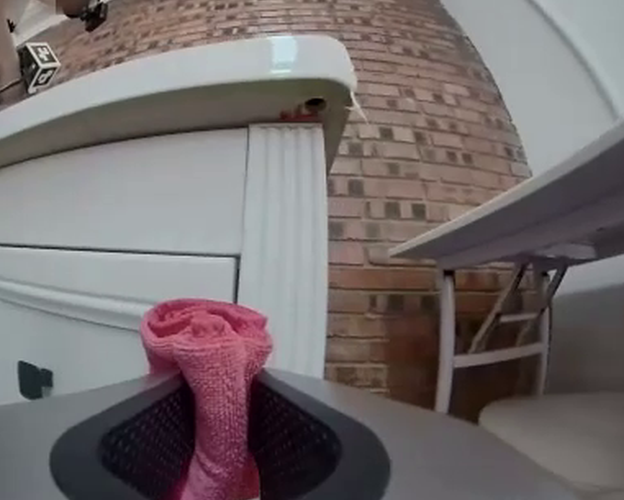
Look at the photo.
more distant: the brick wall at (x=429, y=166) or the cloth at (x=203, y=386): The brick wall
more distant: point (x=169, y=410) or point (x=51, y=230): Point (x=51, y=230)
more distant: point (x=77, y=420) or point (x=264, y=292): Point (x=264, y=292)
estimated depth of point (x=310, y=354): 135 mm
